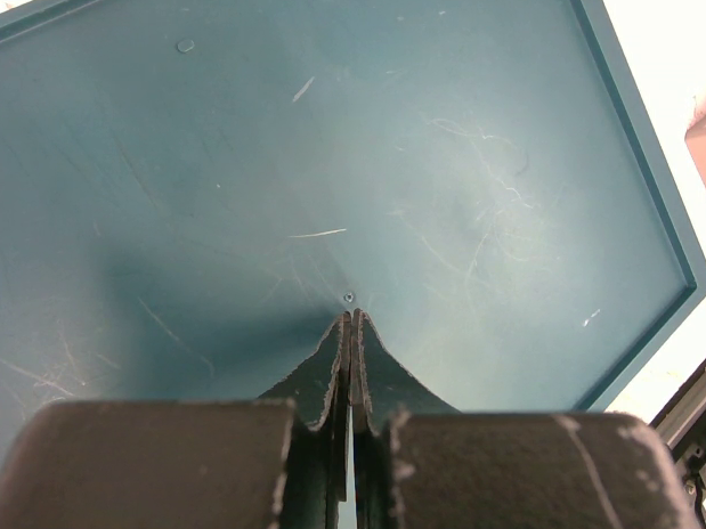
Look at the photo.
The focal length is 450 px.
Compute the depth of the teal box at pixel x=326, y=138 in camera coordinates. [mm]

145 mm.

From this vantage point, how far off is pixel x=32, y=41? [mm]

114 mm.

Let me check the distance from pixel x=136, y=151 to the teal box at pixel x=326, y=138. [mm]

57 mm.

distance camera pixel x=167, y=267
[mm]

128 mm.

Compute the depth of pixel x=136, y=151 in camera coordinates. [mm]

124 mm.

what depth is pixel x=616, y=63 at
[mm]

193 mm.

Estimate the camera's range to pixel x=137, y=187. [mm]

124 mm.

